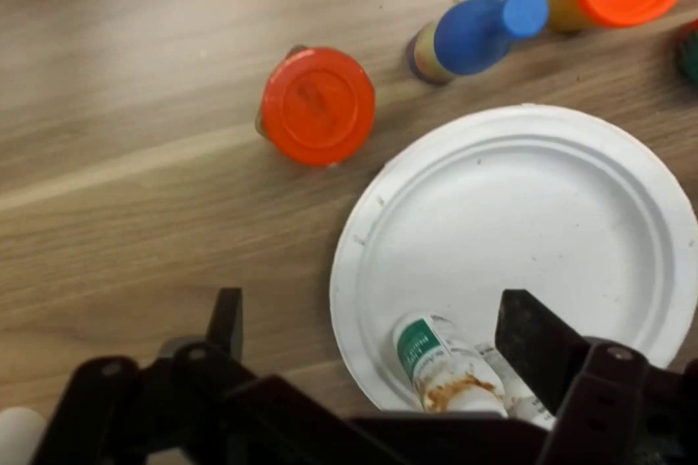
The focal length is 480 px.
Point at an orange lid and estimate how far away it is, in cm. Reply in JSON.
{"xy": [318, 99], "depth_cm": 18.4}
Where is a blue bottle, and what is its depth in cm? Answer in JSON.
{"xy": [461, 43], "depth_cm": 20.8}
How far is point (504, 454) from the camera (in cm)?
8.6
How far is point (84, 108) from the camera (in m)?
0.289
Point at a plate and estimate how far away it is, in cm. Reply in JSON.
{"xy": [529, 201], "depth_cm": 29.7}
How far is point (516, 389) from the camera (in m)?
0.263
